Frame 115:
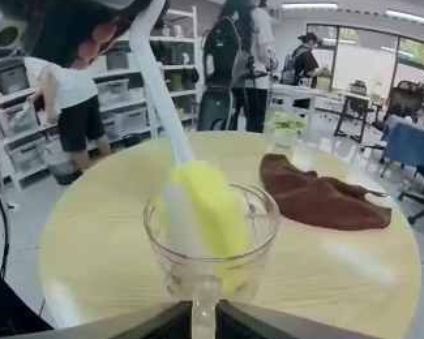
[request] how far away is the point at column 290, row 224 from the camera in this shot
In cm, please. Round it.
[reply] about 23 centimeters
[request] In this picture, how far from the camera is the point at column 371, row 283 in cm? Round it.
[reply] about 15 centimeters
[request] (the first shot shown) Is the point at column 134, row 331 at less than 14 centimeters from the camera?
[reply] yep
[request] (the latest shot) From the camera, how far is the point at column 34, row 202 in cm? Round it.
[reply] about 155 centimeters
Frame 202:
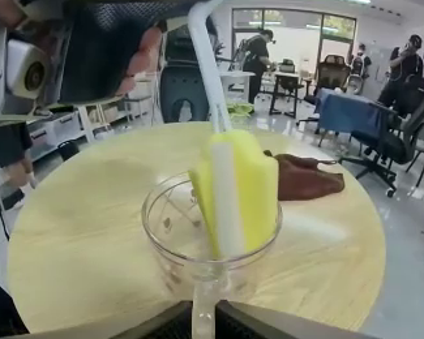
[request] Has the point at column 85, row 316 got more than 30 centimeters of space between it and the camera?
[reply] nope
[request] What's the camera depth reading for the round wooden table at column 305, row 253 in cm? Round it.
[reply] about 19 centimeters
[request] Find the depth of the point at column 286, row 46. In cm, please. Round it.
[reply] about 469 centimeters
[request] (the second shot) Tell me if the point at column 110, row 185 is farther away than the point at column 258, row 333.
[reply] yep
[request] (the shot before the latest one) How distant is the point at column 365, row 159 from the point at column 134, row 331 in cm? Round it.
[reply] about 304 centimeters
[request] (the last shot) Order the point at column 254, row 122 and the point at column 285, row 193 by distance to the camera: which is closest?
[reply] the point at column 285, row 193
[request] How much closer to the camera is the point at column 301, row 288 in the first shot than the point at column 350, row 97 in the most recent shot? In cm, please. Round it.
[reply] 176 centimeters
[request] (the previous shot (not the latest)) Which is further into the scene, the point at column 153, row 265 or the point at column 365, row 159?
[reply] the point at column 365, row 159
